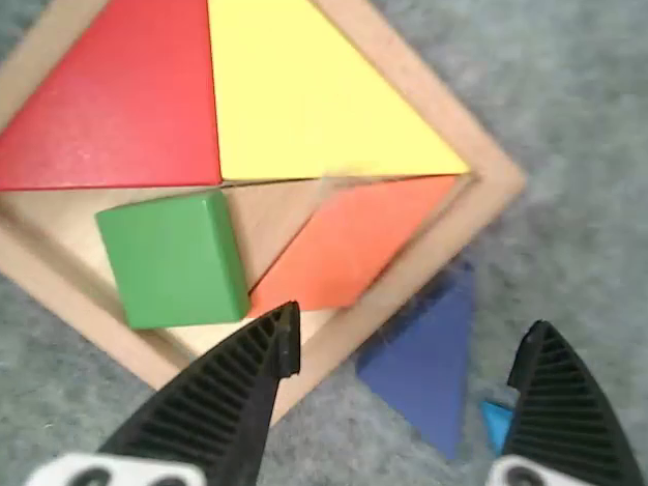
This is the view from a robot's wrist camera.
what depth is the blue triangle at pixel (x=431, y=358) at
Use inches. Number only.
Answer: 5.7
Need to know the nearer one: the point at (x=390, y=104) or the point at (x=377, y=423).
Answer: point at (x=390, y=104)
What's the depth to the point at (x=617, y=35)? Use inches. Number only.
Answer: 5.2
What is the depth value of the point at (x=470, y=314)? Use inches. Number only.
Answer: 5.6
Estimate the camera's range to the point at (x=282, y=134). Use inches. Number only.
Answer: 5.0
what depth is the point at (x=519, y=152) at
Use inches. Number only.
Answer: 5.4
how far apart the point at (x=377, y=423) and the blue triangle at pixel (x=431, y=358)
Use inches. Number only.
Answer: 1.3
